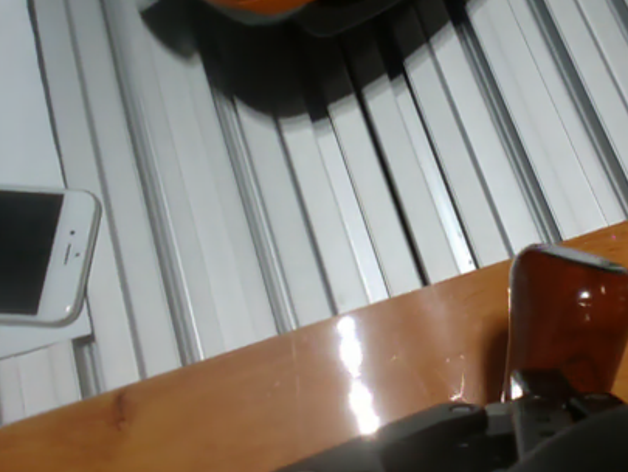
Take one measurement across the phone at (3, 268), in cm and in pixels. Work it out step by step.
Real size ≈ 6.7 cm
Endpoints: (0, 323), (8, 189)
Size in pixels = √((8 − 0)² + (323 − 189)²) = 134 px
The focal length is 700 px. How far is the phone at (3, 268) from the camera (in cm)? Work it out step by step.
Distance = focal length × real size / size in pixels = 700 × 6.7 / 134 = 35.0 cm
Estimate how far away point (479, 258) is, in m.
0.349
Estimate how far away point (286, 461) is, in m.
0.310
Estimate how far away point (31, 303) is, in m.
0.325
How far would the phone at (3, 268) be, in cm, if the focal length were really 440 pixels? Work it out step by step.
Distance = focal length × real size / size in pixels = 440 × 6.7 / 134 = 22.0 cm
